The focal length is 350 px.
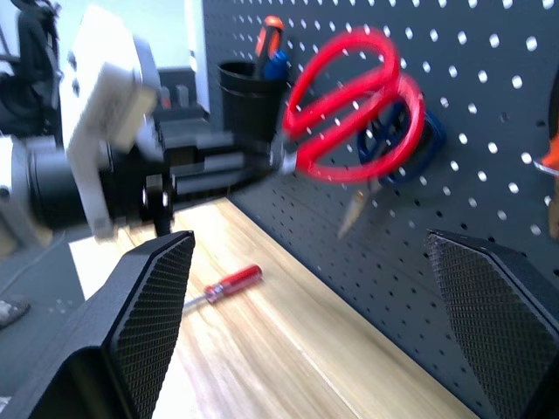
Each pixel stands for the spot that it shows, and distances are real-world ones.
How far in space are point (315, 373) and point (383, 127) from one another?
10.32 inches

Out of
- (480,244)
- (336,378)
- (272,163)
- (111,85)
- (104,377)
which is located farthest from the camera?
(336,378)

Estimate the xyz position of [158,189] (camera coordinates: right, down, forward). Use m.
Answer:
(-0.066, -0.011, 0.193)

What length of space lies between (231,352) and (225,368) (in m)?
0.021

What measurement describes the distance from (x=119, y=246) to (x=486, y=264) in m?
0.558

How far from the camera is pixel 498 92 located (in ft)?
0.742

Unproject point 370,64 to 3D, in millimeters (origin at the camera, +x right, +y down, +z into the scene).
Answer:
(84, -129, 304)

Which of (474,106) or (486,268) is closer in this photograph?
(486,268)

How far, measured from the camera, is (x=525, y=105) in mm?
216

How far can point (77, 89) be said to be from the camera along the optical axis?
140 millimetres

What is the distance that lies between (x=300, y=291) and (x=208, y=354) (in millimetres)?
148

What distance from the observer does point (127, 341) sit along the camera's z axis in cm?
6.3

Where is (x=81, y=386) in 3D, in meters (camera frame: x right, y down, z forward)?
(-0.032, 0.030, 0.057)

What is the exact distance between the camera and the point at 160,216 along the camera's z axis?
20.4cm

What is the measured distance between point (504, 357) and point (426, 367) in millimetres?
351

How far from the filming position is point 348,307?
1.468 ft

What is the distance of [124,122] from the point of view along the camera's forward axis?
0.147 metres

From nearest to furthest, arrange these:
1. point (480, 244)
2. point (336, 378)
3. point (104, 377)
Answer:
point (104, 377) → point (480, 244) → point (336, 378)

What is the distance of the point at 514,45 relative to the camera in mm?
211

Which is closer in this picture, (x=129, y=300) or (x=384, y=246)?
(x=129, y=300)

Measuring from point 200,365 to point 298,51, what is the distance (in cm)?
36.3

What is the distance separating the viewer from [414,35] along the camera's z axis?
26.2cm

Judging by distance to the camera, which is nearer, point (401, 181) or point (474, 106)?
point (474, 106)
